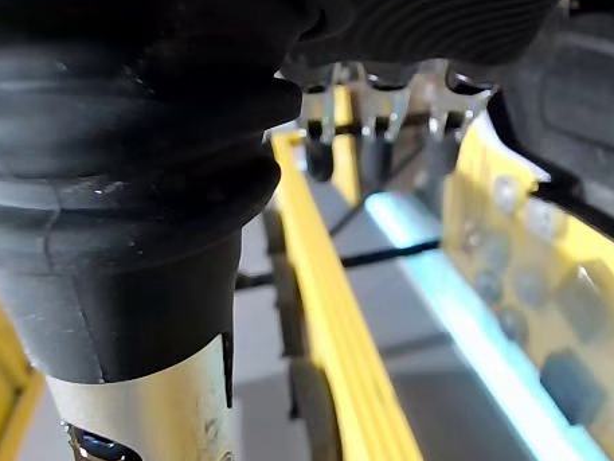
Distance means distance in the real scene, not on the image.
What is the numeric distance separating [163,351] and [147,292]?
14 mm

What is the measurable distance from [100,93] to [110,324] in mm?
39

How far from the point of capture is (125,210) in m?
0.060

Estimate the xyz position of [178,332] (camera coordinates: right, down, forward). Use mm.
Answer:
(-24, 19, 77)

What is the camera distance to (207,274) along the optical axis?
0.075 metres

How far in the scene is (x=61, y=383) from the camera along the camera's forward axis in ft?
0.255

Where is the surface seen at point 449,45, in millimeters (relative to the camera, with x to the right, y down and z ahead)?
(32, -42, 89)

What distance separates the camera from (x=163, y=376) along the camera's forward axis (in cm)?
7.9

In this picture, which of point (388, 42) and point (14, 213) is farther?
point (388, 42)

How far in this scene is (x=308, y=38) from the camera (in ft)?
0.238

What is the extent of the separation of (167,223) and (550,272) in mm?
827

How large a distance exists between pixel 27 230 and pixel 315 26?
55 millimetres

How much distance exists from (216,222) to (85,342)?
0.032m

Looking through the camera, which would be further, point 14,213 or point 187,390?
point 187,390

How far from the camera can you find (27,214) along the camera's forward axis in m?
0.058

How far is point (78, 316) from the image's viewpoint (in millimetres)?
68

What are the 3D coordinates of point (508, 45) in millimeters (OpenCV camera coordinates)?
(46, -43, 90)

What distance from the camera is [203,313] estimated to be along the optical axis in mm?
79

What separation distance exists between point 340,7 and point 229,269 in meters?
0.051

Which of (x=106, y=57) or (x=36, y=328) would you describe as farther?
(x=36, y=328)

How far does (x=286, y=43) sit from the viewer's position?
0.210ft
